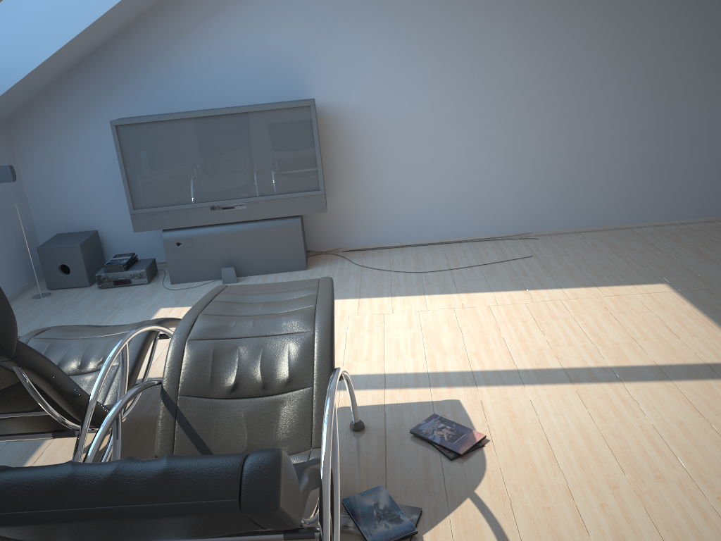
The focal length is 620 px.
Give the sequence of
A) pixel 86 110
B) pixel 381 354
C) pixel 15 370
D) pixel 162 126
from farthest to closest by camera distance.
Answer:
pixel 86 110 > pixel 162 126 > pixel 381 354 > pixel 15 370

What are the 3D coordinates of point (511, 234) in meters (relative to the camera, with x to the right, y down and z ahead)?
(1.43, -0.34, 5.90)

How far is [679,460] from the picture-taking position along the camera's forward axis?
2.66 m

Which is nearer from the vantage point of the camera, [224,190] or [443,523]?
[443,523]

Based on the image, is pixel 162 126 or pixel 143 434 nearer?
pixel 143 434

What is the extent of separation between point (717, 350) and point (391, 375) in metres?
1.84

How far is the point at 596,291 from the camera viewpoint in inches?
176

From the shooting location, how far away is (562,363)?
3.55 meters

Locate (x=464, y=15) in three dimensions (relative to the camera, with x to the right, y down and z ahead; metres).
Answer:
(0.88, -2.16, 5.29)

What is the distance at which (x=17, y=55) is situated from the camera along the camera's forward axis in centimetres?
484

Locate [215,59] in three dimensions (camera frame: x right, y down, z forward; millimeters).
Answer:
(-1266, -1846, 5465)

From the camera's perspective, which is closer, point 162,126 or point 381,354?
point 381,354

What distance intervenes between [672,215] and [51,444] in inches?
211

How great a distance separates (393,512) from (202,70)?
4338mm

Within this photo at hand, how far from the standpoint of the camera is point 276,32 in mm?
5379

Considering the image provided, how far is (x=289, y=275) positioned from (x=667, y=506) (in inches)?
145

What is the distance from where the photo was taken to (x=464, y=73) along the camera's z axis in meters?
5.44

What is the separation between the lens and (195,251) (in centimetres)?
547

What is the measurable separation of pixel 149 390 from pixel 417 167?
3153 millimetres

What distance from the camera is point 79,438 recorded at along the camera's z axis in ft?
7.67

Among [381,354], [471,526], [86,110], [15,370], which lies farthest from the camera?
[86,110]

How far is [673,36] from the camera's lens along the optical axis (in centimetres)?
530

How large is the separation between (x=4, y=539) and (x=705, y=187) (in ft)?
19.6
